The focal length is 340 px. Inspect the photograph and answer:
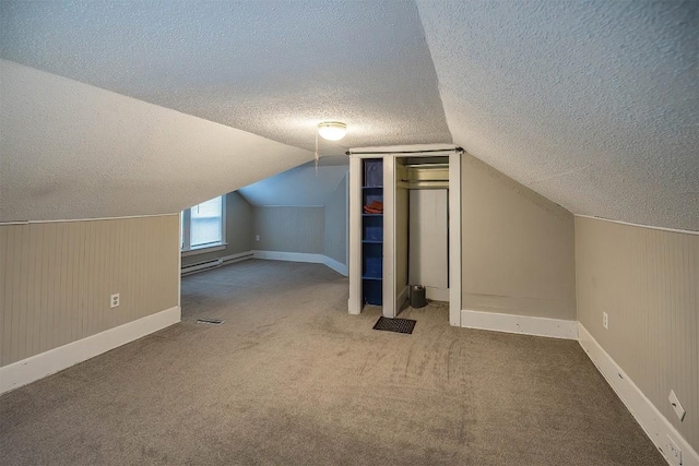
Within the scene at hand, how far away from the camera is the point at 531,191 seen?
319 centimetres

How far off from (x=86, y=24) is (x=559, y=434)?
265cm

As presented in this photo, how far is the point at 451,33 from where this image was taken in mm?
969

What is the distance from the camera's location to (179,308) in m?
3.56

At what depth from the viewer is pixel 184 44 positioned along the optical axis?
1.19m

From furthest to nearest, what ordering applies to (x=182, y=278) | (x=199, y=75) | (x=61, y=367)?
(x=182, y=278)
(x=61, y=367)
(x=199, y=75)

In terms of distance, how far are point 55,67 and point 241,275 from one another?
474 centimetres

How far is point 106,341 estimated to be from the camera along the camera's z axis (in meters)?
2.82

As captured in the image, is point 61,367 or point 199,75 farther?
point 61,367

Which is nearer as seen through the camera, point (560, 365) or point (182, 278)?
point (560, 365)

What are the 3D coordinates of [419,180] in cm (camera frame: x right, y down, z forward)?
(87, -64, 424)

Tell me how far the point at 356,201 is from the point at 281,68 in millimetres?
2359

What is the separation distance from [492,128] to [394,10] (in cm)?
102

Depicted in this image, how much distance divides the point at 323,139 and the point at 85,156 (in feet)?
5.39

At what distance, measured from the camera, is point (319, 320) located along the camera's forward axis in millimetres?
3574

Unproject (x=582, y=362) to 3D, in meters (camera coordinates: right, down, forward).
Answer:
(1.75, 0.98, 2.59)

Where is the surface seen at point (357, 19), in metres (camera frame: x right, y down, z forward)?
(0.02, -0.64, 1.04)

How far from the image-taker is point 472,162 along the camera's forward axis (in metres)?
3.33

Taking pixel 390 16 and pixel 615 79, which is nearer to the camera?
pixel 615 79

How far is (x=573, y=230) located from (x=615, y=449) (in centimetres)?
190

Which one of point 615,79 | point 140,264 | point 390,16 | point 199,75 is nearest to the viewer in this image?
point 615,79

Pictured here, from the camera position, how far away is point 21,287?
7.54ft

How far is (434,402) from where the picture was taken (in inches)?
82.5
